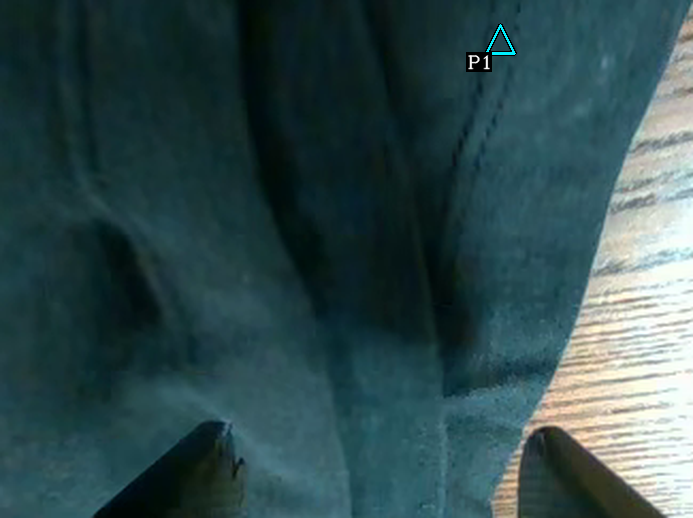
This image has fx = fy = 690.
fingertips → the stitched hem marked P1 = 5.9cm
